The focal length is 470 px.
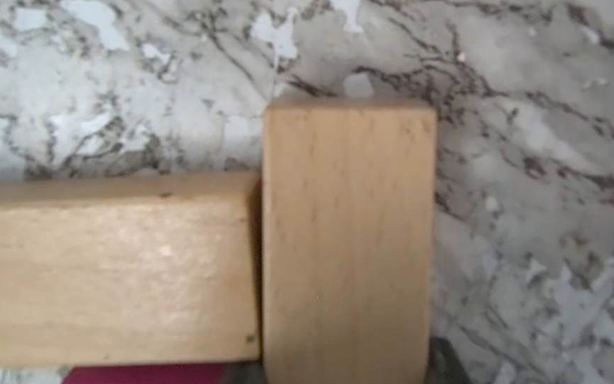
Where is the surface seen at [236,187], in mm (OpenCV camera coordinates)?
(-12, -1, 86)

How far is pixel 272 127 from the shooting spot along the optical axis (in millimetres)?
78

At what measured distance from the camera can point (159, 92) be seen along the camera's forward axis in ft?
0.310

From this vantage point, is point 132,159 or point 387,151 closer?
point 387,151

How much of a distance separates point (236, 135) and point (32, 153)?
42 millimetres

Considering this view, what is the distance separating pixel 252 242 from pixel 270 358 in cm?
1.9

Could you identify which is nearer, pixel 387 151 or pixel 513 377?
pixel 387 151

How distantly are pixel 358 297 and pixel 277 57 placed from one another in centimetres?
4.4

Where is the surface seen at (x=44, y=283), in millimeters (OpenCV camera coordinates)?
(-46, 14, 91)

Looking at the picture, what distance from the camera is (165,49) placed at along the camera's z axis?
9.2 cm

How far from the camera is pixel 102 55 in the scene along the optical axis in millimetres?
94

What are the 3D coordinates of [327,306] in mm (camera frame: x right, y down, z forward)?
(4, 18, 87)

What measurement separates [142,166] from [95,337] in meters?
0.030

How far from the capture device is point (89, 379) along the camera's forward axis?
9.8 cm

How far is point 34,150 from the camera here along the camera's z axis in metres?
0.100

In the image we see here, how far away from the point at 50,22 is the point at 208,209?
48mm

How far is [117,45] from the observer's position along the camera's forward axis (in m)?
0.093

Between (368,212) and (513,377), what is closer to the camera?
(368,212)

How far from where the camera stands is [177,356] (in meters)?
0.094

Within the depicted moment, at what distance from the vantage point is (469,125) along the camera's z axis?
0.090 m
